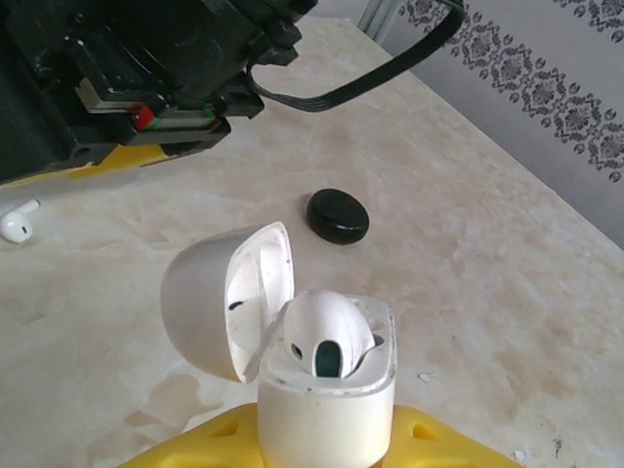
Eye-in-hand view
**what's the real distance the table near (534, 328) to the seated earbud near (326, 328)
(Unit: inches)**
About 15.2 inches.

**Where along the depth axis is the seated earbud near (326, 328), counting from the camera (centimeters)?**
The seated earbud near (326, 328) sits about 7.3 centimeters away.

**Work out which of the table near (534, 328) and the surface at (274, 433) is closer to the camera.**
That's the surface at (274, 433).

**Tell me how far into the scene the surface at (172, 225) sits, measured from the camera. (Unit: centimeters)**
31.9 centimeters from the camera.

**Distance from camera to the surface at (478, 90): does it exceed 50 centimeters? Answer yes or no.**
yes

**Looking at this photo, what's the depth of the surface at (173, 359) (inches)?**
Roughly 9.9 inches from the viewpoint.

